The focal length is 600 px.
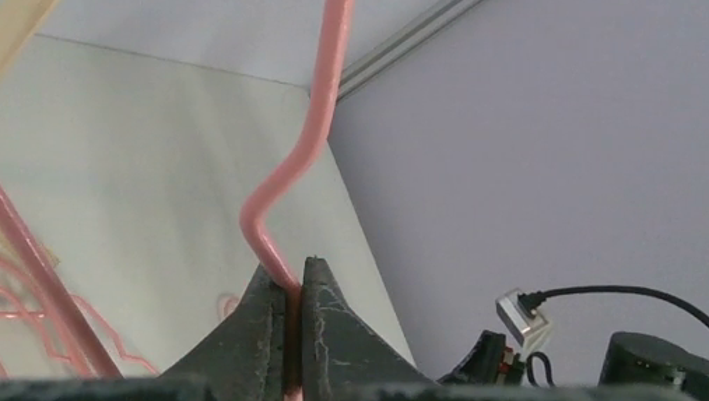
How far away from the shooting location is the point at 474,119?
86.7 cm

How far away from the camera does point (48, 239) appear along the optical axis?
0.50m

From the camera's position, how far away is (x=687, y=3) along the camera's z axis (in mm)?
730

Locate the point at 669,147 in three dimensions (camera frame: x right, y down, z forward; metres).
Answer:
(0.370, -0.063, 0.742)

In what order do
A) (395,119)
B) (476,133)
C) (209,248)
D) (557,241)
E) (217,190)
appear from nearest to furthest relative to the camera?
(209,248) < (217,190) < (557,241) < (476,133) < (395,119)

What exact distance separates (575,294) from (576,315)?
0.03m

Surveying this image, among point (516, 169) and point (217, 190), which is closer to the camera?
point (217, 190)

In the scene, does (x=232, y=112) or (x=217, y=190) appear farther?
(x=232, y=112)

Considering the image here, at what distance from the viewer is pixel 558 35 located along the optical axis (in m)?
0.81

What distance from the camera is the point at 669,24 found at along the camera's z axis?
0.74 m

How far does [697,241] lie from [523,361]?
0.35m

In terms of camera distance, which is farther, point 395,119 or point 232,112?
point 395,119

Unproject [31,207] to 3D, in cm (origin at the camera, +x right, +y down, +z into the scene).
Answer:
(-28.4, 0.6, 50.4)

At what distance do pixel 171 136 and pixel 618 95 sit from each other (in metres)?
0.55

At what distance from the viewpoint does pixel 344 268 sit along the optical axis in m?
0.83

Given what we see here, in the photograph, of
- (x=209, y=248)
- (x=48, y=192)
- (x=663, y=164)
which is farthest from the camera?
(x=663, y=164)

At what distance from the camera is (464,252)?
0.88 meters

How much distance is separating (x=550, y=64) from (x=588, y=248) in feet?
0.80

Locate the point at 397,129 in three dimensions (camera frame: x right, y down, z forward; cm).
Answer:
(6.4, -10.9, 93.2)

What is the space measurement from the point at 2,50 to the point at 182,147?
1.029 feet

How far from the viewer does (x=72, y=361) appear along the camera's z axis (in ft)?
1.55

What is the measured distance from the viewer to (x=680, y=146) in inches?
28.98

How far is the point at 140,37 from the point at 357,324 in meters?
0.65
